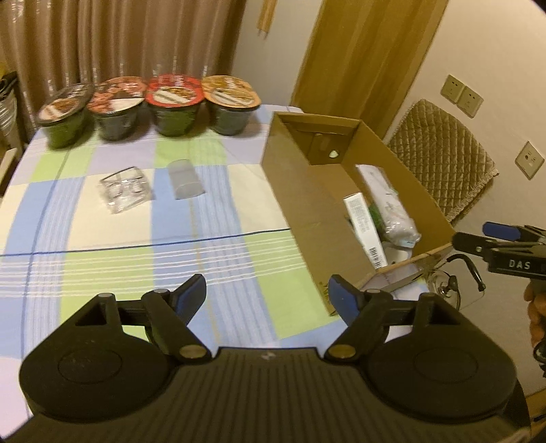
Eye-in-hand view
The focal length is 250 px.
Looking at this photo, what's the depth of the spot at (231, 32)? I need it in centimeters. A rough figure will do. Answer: ~117cm.
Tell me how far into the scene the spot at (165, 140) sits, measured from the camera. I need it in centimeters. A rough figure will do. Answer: ~52cm.
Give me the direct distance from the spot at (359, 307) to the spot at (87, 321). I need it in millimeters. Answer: ~106mm.
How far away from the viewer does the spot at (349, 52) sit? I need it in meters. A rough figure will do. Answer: ~0.66m.
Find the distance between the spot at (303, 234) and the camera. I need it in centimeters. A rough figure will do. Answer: ~39cm.
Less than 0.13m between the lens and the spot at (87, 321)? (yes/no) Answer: Yes.
